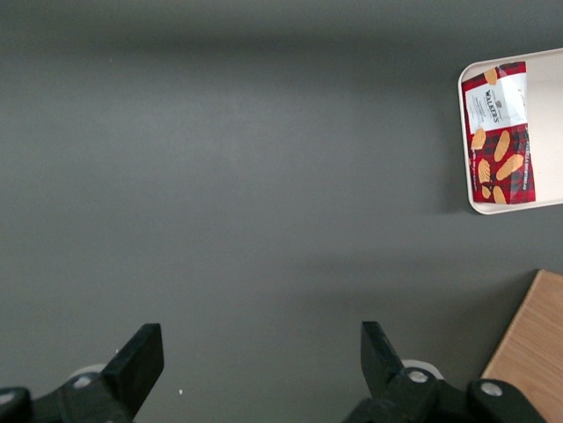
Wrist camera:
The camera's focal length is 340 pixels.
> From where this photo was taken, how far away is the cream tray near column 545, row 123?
23.6 in
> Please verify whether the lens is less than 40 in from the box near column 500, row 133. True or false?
True
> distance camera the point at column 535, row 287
24.4 in
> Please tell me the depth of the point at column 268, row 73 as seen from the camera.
23.6 in
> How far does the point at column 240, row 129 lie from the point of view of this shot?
24.1 in
